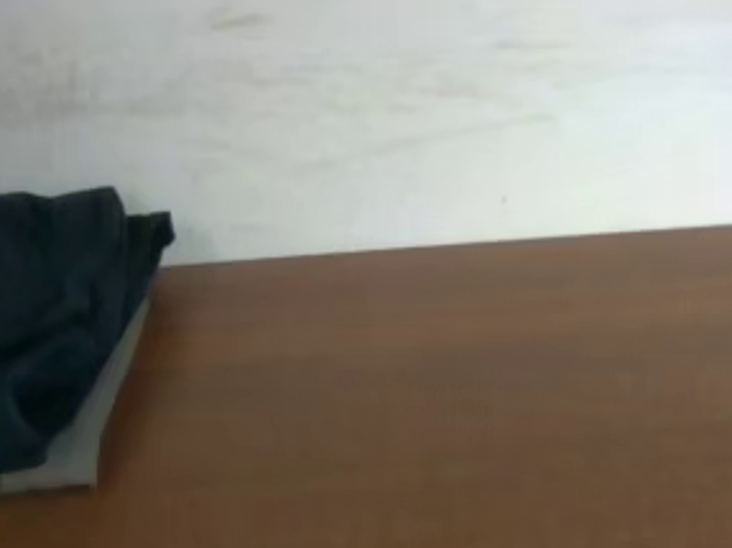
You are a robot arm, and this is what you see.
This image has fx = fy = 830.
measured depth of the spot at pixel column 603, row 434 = 408 mm.
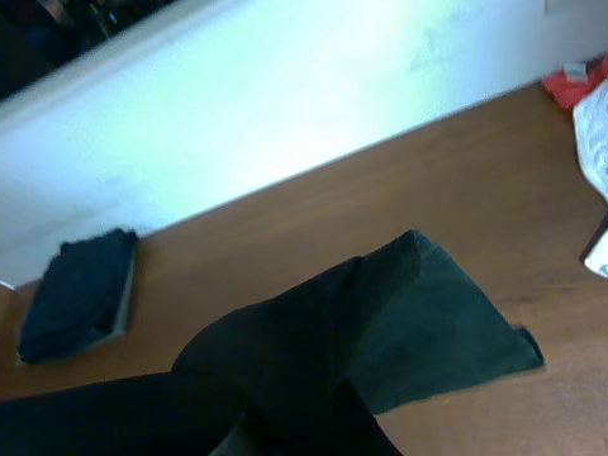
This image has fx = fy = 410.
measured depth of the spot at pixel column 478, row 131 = 769 mm.
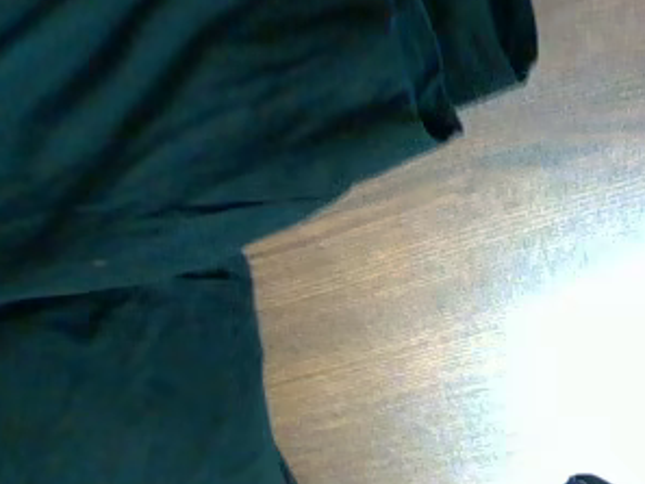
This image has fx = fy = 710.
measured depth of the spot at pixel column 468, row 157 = 371 mm.
